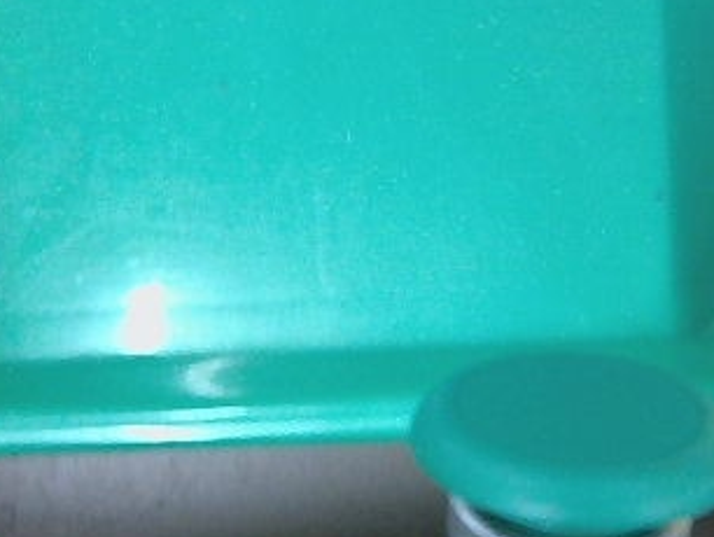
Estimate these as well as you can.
> I'd like the distance from the camera to the spot at x=379, y=302. [cm]
approx. 27.5 centimetres
> How far is it from the spot at x=694, y=194 over to the spot at x=593, y=150? [cm]
approx. 2.7 centimetres
> Which has the lower depth value, the spot at x=680, y=395 or the spot at x=593, y=150?
the spot at x=680, y=395
> camera to the spot at x=208, y=66 distance pls
[cm]
approx. 28.1 centimetres
> Checking: how far is the spot at x=425, y=234 from the spot at x=680, y=395? [cm]
approx. 15.1 centimetres
> Measure how far the spot at x=703, y=22 and the spot at x=208, y=66 are from each other. [cm]
approx. 12.3 centimetres
> From this vantage point, how far off is the spot at x=425, y=234? [cm]
approx. 27.3 centimetres
> Find the depth of the spot at x=703, y=22. [cm]
approx. 25.9 centimetres
